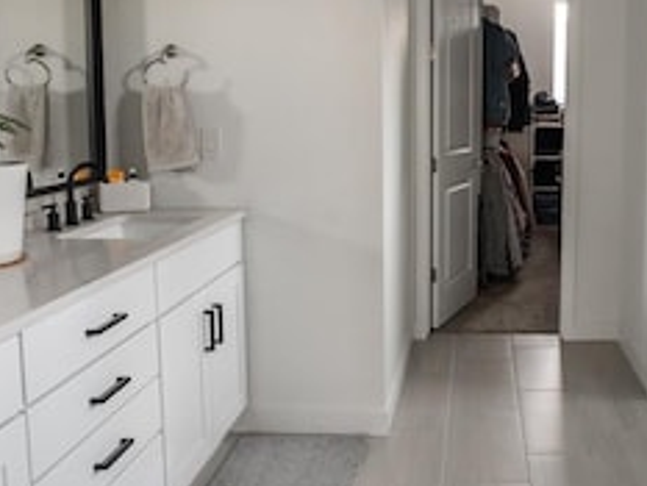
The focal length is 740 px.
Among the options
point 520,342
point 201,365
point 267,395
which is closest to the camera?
point 201,365

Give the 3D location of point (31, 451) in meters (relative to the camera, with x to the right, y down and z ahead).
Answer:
(-0.54, 0.39, 1.61)

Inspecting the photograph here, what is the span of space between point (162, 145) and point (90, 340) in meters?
1.10

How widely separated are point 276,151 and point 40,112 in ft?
2.53

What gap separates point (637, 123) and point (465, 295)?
1569 millimetres

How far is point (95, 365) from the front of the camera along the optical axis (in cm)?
184

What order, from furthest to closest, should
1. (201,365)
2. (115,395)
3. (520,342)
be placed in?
(520,342) → (201,365) → (115,395)

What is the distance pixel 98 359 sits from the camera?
185 cm

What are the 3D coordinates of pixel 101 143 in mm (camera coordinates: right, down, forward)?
(-763, -374, 2832)

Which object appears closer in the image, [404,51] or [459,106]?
[404,51]

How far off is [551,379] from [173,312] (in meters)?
1.84

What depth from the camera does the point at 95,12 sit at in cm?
275

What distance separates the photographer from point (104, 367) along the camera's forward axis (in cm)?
188

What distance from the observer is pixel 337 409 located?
292 centimetres

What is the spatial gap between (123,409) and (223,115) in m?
1.20

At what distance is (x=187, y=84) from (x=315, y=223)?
69 cm

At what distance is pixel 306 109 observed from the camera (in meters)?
2.73

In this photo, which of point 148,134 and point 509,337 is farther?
point 509,337

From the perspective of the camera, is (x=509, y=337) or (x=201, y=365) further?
(x=509, y=337)

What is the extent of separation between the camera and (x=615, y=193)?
3583 mm

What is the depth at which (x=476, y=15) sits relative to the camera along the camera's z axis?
14.0 feet

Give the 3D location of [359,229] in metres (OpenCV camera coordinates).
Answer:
(0.16, -0.06, 2.78)

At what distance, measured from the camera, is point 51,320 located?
1653 mm
